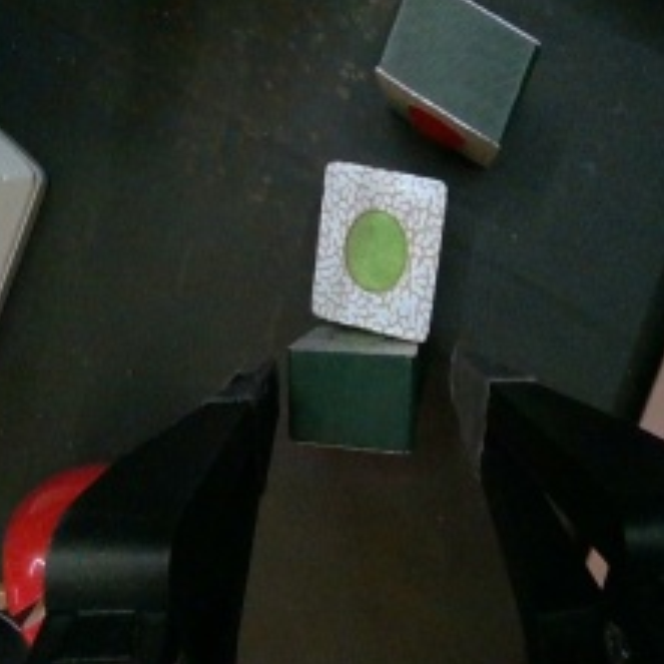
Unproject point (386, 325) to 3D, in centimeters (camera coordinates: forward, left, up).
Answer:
(13.7, -1.6, 0.1)

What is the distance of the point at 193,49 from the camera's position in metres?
0.185

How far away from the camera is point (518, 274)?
16.2cm

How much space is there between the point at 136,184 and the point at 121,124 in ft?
0.065

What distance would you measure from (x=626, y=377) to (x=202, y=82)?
0.174m

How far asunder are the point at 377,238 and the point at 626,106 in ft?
0.292

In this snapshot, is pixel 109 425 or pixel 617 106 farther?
pixel 109 425

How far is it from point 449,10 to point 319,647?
17.7 cm

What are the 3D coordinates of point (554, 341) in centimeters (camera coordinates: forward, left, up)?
(16.1, -7.7, -0.2)

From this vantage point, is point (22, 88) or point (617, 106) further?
point (22, 88)

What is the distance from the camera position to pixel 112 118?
0.644 feet

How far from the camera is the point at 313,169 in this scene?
0.578 ft

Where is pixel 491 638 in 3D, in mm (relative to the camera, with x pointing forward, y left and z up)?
(173, -59, -85)

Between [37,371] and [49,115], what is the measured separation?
0.281 ft

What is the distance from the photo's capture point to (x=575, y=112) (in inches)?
5.99

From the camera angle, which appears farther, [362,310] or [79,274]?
[79,274]

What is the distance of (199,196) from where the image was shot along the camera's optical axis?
18.9cm

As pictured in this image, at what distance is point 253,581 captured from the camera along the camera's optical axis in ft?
0.648

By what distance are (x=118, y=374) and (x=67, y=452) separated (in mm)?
40

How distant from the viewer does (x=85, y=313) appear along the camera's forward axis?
0.680 feet

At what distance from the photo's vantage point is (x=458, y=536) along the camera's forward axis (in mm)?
174
